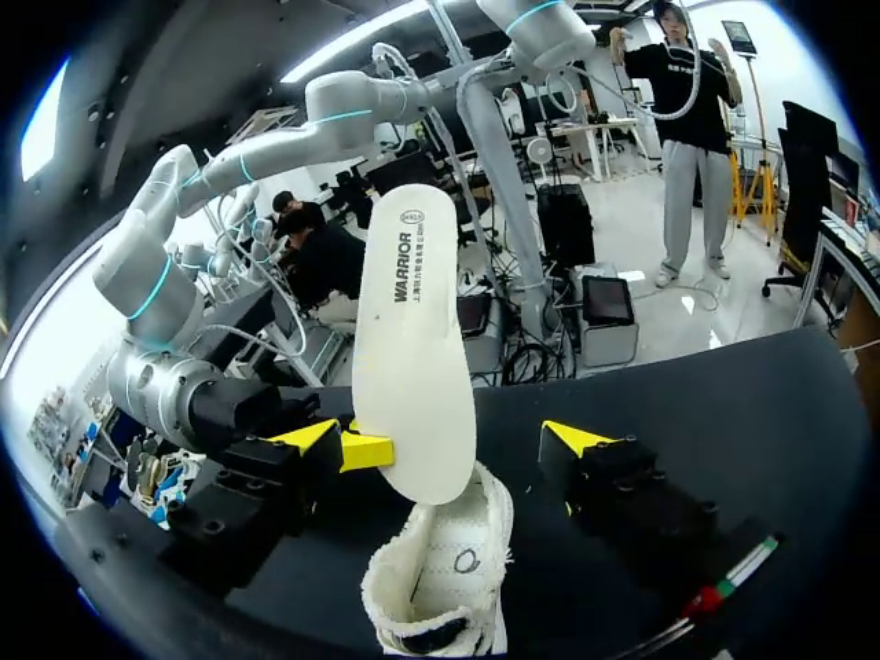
Direction check: does moving the shoe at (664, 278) to the insole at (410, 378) mean going left or right in the image? Answer in JSON.
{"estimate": "left"}
Given a 40 millimeters finger opening, is the insole narrow enough? Answer in JSON.
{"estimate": false}
Answer farther or closer: relative to the camera, which way must the insole move to reach the shoe? Answer in JSON.
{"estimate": "farther"}
Assuming the shoe stays put, should the insole be carried down or up in the picture to reach it? Answer in JSON.
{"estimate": "up"}
